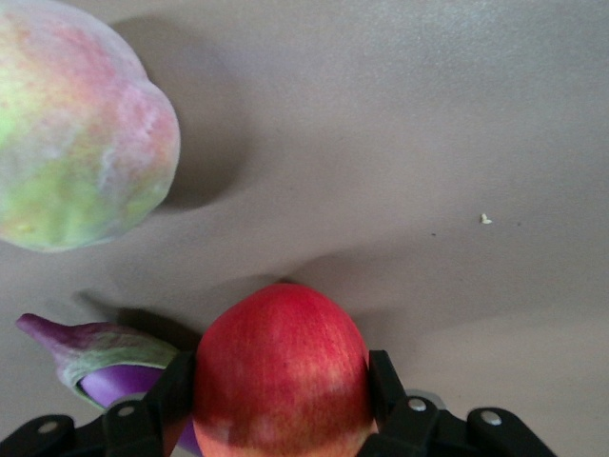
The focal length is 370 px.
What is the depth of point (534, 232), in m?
0.17
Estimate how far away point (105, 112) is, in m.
0.10
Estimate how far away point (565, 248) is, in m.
0.17
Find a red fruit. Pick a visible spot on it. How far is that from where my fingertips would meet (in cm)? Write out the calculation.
Where the fingertips would meet: at (282, 364), depth ≈ 16.4 cm
Red fruit: at (282, 376), depth ≈ 12.7 cm
Ahead = object depth − fingertip depth = 12.7 − 16.4 = -3.7 cm
Right of the fingertips ≈ 0.2 cm
Down from the fingertips ≈ -0.9 cm
Total distance = √(ahead² + right² + down²) = √((-3.7)² + 0.2² + (-0.9)²) = 3.8 cm
